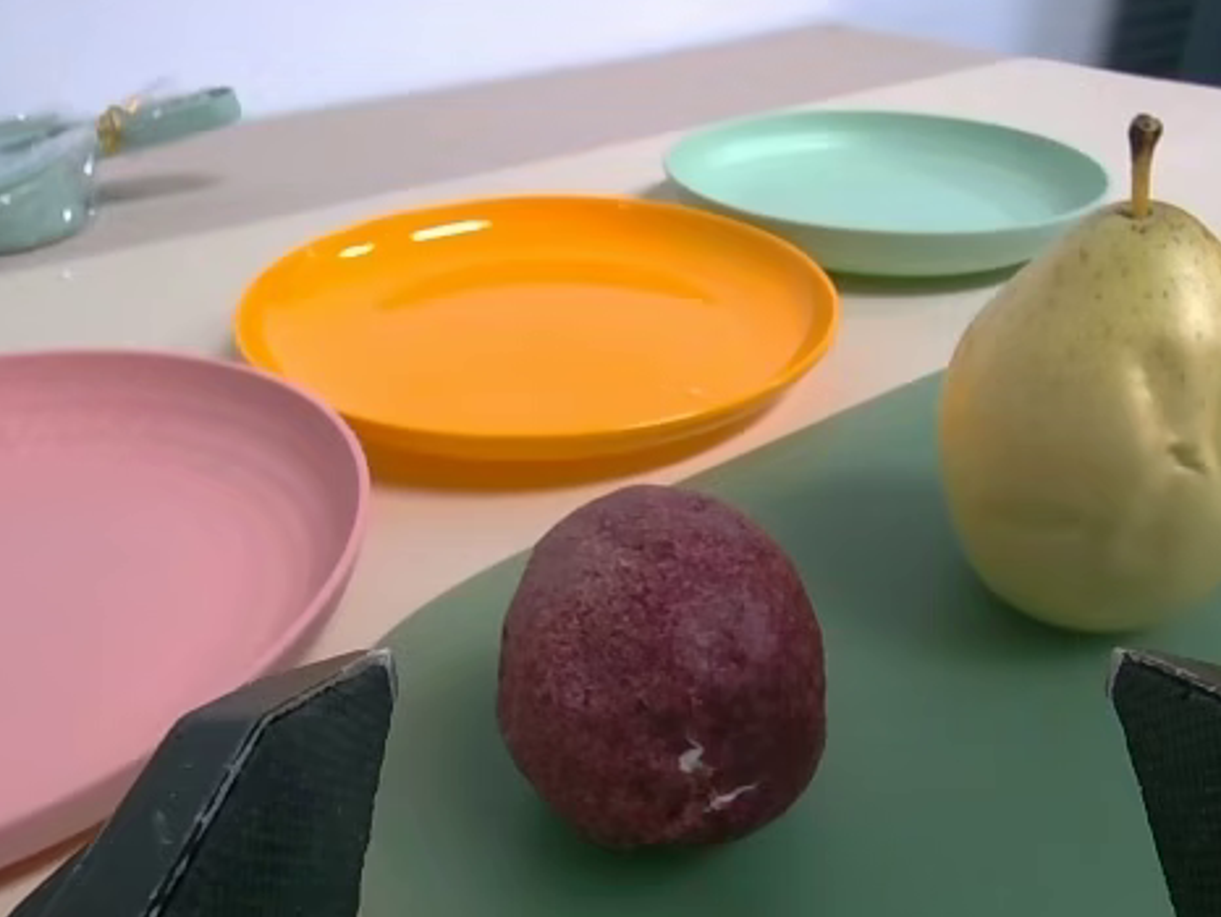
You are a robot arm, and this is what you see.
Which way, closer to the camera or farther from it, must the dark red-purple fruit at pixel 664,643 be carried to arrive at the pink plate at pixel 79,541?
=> farther
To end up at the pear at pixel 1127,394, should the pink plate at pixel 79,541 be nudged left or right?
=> right
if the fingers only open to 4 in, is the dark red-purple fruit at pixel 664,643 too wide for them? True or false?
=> false
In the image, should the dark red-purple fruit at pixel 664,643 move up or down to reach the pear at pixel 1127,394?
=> up
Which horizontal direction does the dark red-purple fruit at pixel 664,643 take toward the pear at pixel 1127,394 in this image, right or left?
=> right
